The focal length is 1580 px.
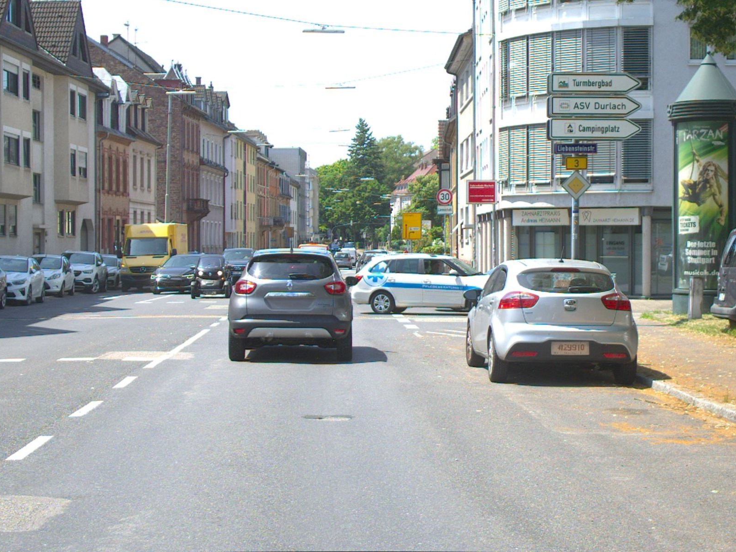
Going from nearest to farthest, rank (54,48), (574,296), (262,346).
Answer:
(574,296)
(262,346)
(54,48)

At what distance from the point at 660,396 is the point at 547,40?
32.7m

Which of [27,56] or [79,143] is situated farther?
[79,143]

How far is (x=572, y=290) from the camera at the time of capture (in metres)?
18.6

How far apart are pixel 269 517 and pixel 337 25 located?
40.8 metres

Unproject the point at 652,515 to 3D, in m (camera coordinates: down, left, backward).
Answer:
(1.40, -1.68, -9.31)

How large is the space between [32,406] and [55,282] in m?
34.8

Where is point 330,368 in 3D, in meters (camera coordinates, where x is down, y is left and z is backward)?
(1.22, 0.49, -20.89)

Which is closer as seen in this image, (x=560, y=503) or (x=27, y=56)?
(x=560, y=503)

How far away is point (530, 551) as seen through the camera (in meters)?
8.01

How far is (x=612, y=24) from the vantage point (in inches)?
1866

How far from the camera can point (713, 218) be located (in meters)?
32.2

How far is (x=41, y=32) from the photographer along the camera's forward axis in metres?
64.9

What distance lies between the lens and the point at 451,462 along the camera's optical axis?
11.5 meters

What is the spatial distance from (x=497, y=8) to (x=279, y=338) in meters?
39.9

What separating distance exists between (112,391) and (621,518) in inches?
352

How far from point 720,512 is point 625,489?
101 cm

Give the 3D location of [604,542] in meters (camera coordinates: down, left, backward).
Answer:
(1.41, -1.26, -8.41)

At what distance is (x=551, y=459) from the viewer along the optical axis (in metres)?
11.8

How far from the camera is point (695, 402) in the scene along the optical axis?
1656 centimetres

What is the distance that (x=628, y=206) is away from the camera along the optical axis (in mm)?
47707

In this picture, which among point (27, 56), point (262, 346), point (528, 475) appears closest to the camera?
point (528, 475)
